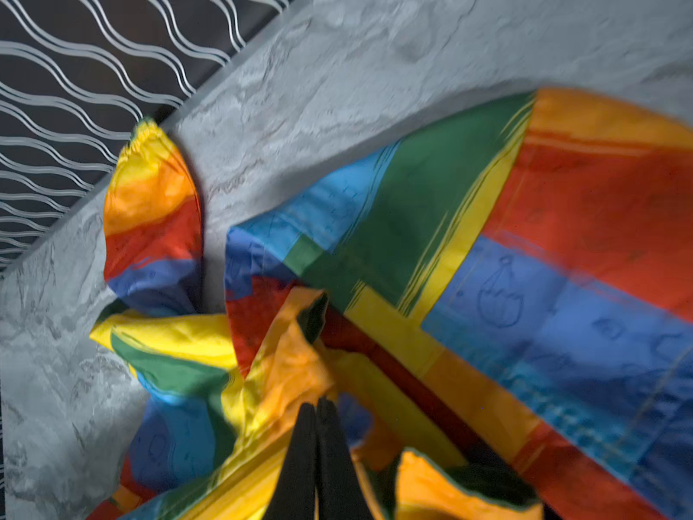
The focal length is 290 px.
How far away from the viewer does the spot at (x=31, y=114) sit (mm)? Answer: 285mm.
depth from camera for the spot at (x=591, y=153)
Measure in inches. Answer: 5.7in.
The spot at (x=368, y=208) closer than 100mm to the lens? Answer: No.
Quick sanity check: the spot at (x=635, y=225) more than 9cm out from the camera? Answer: Yes.
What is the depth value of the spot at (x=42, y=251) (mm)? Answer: 431mm.
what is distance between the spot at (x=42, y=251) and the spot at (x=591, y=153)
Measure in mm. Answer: 680mm.
